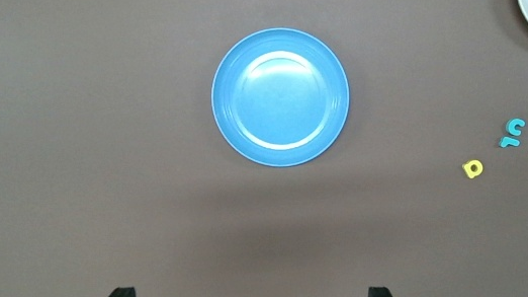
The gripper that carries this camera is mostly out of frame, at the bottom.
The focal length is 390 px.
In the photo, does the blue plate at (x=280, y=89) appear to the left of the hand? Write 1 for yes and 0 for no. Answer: 0
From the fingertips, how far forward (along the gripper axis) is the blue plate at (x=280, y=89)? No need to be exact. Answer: 43 centimeters
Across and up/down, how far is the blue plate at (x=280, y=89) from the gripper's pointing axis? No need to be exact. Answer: right: 1 centimeter and up: 11 centimeters
